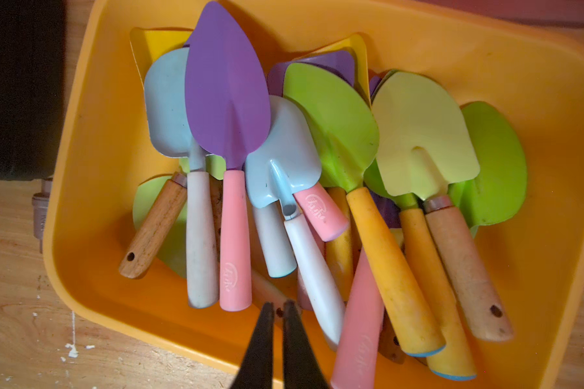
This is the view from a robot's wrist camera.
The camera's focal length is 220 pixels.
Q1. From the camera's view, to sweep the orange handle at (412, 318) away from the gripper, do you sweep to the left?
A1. no

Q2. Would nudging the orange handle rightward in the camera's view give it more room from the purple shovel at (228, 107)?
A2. yes

